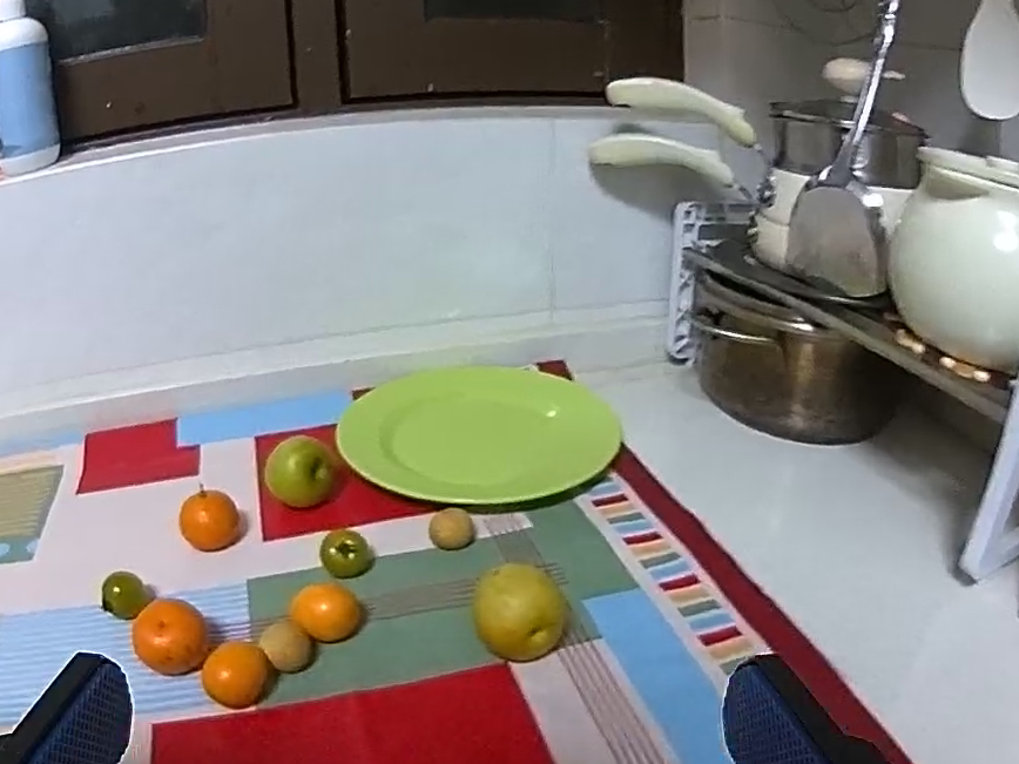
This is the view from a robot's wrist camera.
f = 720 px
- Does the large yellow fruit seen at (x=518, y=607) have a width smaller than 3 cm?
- no
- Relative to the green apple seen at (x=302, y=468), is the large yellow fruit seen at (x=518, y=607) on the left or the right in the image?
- right
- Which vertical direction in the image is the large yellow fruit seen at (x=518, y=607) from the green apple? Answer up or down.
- down
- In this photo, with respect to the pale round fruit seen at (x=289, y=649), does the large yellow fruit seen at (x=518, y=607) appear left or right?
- right
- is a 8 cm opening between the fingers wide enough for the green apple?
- yes
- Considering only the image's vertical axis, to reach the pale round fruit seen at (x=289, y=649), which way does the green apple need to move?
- down
